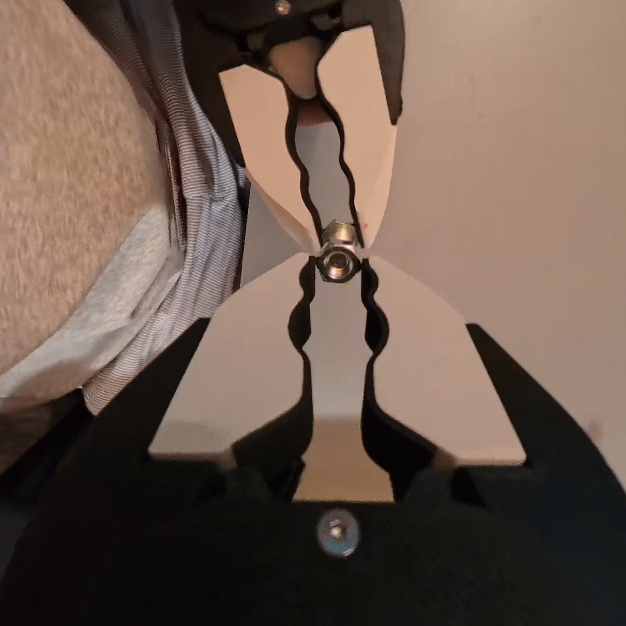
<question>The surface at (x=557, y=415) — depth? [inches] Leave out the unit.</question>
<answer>2.8</answer>
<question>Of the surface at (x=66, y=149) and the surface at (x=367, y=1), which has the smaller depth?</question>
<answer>surface at (x=367, y=1)</answer>
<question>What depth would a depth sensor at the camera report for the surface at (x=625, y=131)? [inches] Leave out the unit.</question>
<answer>10.3</answer>
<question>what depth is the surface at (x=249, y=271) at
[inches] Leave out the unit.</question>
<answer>12.2</answer>
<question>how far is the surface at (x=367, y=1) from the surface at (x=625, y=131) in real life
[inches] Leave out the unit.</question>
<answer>10.4</answer>
